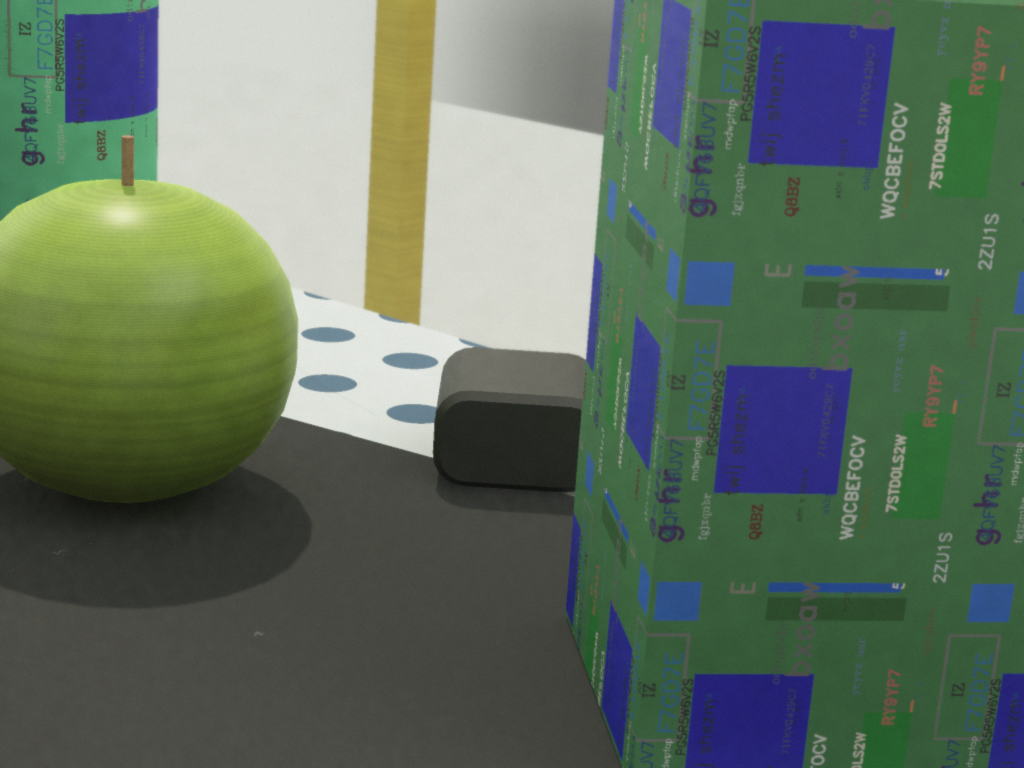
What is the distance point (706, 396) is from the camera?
278mm

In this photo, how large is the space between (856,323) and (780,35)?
4.5 centimetres

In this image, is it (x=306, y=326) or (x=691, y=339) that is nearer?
(x=691, y=339)

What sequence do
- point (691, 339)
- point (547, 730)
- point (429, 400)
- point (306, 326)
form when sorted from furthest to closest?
point (306, 326) > point (429, 400) > point (547, 730) > point (691, 339)

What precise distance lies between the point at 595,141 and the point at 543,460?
5299mm

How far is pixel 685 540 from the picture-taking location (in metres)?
0.285

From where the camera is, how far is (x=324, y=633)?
1.140ft

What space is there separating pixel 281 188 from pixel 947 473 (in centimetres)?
451.9

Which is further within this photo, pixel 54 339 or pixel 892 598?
pixel 54 339

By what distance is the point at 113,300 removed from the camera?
36.6cm

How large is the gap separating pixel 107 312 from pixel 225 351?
2.5 centimetres

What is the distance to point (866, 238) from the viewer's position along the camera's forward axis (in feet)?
0.897

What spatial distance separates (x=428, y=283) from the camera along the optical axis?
3926mm

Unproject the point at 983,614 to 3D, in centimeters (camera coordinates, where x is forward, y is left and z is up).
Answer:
(29.6, -7.4, -3.6)

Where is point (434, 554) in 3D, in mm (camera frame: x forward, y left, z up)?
(386, 16, -35)

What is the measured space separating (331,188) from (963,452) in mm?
4542

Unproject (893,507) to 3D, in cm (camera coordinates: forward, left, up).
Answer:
(28.8, -5.9, -1.9)

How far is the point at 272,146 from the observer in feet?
17.236

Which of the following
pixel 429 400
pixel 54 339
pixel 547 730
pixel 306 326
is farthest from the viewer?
pixel 306 326

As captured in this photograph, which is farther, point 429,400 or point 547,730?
point 429,400

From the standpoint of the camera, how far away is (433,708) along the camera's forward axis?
1.057 ft

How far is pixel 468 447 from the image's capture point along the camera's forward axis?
42.0 centimetres
